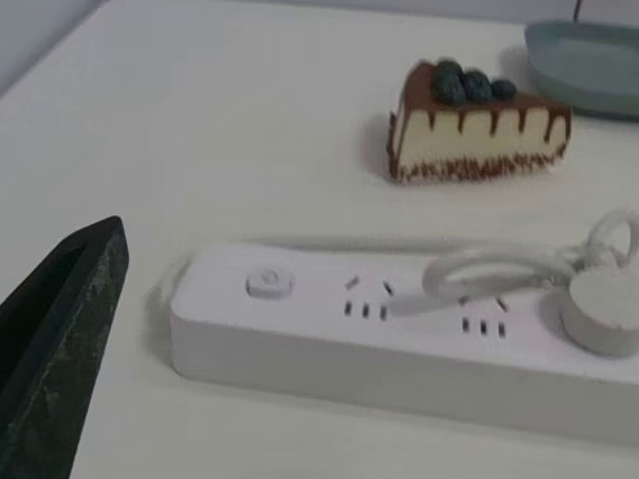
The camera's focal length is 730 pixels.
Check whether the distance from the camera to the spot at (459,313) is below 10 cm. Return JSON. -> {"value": false}
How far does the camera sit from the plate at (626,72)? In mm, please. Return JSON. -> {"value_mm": 521}
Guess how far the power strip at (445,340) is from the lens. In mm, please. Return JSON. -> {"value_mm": 250}
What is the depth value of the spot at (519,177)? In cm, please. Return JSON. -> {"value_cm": 40.2}
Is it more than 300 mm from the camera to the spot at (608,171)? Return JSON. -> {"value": true}
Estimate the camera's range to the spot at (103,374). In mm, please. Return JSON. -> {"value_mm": 273}
